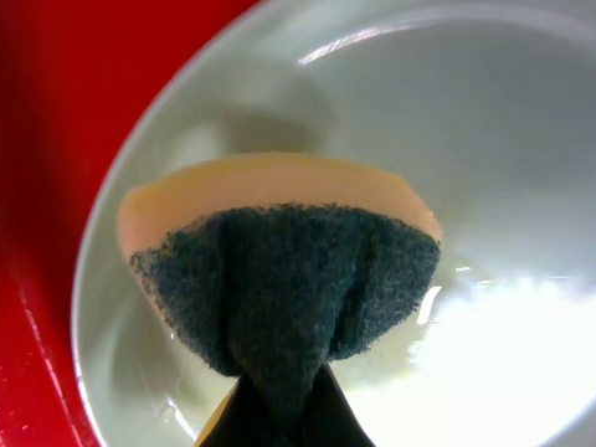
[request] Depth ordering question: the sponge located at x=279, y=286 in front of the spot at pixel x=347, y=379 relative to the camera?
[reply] Yep
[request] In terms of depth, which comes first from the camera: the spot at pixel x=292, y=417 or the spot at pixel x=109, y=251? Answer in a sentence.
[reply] Between the spot at pixel x=292, y=417 and the spot at pixel x=109, y=251, the one closer to the camera is the spot at pixel x=292, y=417.
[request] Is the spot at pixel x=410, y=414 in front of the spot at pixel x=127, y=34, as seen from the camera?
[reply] Nope
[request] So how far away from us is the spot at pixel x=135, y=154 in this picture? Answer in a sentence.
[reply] Relative to the camera, the spot at pixel x=135, y=154 sits at a depth of 8.9 cm.
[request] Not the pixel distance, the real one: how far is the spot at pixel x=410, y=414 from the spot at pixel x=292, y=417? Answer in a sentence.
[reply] The 3D distance between the spot at pixel x=410, y=414 and the spot at pixel x=292, y=417 comes to 6.5 cm.
